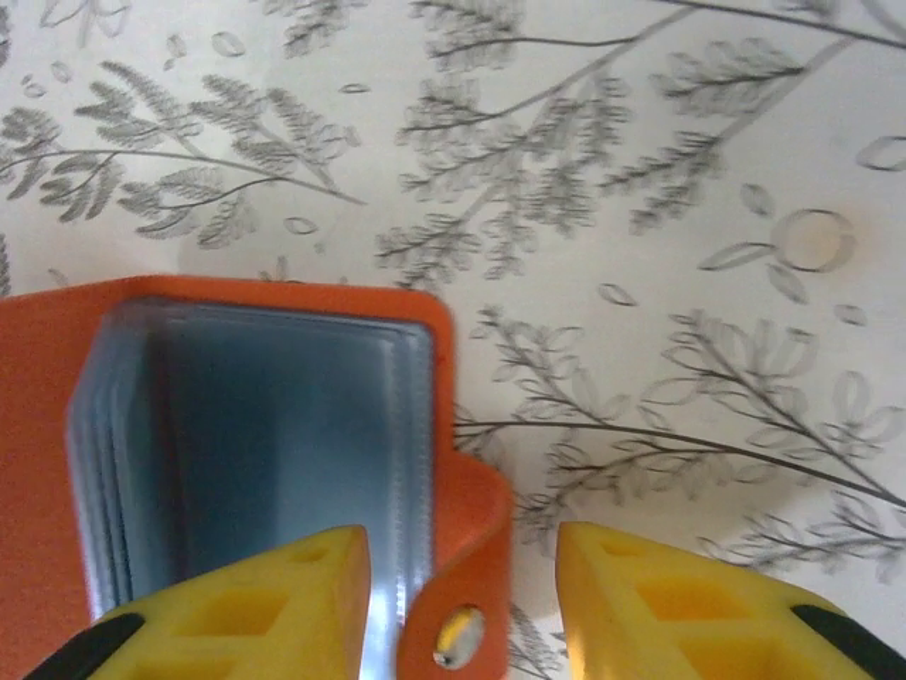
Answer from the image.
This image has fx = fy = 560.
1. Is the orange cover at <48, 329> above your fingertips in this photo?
yes
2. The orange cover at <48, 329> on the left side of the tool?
yes
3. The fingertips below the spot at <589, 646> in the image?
no
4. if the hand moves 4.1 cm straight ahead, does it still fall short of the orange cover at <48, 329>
no
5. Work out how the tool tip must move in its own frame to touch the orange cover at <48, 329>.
left: 7.8 cm, then up: 3.0 cm, then forward: 2.5 cm
